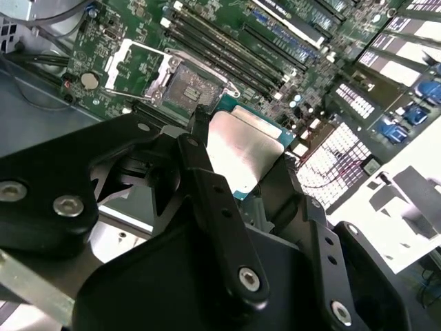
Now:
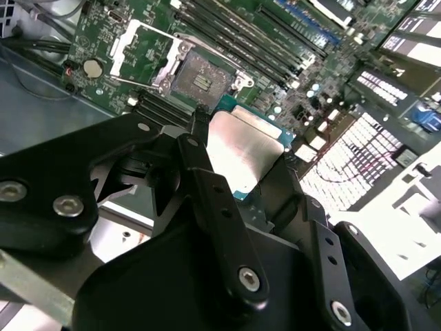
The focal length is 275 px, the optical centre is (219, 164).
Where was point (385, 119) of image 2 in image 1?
[359, 129]
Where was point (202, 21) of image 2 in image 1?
[191, 37]
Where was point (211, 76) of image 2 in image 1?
[200, 87]
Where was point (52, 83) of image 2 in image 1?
[52, 94]
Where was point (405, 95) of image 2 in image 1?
[373, 109]
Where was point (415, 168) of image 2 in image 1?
[378, 176]
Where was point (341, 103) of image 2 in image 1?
[322, 113]
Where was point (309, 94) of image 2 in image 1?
[291, 104]
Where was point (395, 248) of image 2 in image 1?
[383, 249]
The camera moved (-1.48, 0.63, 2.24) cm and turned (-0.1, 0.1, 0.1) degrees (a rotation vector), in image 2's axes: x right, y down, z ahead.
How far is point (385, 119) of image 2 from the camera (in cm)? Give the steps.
In image 1: (359, 129)
Lens distortion: small
Corrected for the turn = (359, 129) rotated by (0.1, -0.1, -0.1) degrees = (358, 128)
Parallax in x = 358 - 385 = -27 px
Pixels from centre = 358 - 219 = 139 px
Depth = (focal length · move right - pixels from centre · move ahead) / parallax = (275 · (-1.48) - 139 · 2.24) / (-27) = (-407 - 311.36) / (-27) = -718.36 / (-27) = 26.6 cm
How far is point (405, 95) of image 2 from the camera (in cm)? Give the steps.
In image 1: (373, 109)
Lens distortion: small
Corrected for the turn = (373, 109) rotated by (0.1, -0.1, -0.1) degrees = (372, 108)
Parallax in x = 372 - 405 = -33 px
Pixels from centre = 372 - 219 = 153 px
Depth = (focal length · move right - pixels from centre · move ahead) / parallax = (275 · (-1.48) - 153 · 2.24) / (-33) = (-407 - 342.72) / (-33) = -749.72 / (-33) = 22.7 cm
